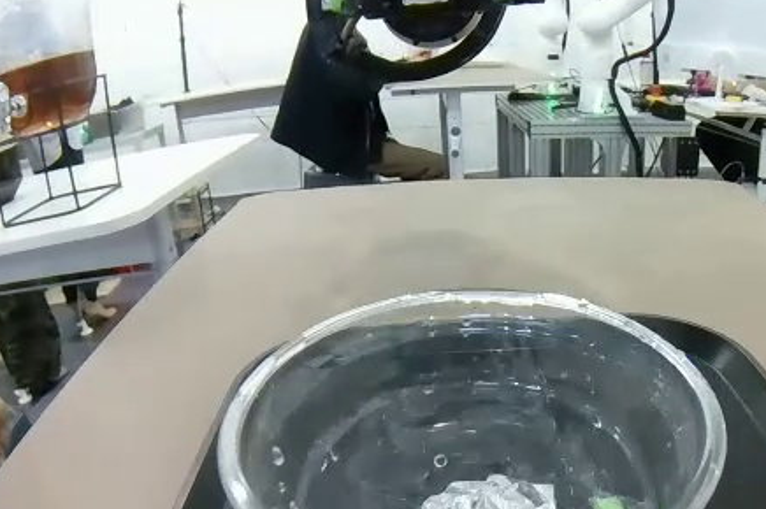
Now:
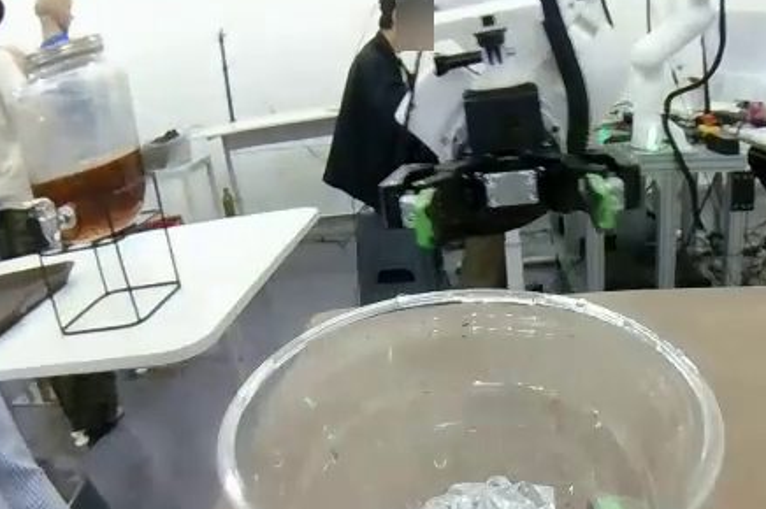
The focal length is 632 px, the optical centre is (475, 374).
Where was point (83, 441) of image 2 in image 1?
[26, 399]
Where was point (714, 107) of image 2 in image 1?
[662, 82]
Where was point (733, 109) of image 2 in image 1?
[681, 83]
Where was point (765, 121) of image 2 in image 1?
[711, 91]
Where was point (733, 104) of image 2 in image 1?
[681, 76]
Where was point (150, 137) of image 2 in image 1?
[104, 108]
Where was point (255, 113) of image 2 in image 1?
[209, 83]
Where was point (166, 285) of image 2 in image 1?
[107, 186]
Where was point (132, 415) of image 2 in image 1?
[75, 371]
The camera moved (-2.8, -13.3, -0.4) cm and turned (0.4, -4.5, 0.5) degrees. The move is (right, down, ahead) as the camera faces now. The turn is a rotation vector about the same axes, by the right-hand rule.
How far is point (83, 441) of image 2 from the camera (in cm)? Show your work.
Match in image 1: (26, 399)
Lens distortion: too large to triangulate
Depth by eye: about 202.5 cm
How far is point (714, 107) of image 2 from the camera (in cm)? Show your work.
Match in image 1: (662, 82)
Lens distortion: too large to triangulate
Depth by eye: about 233.0 cm
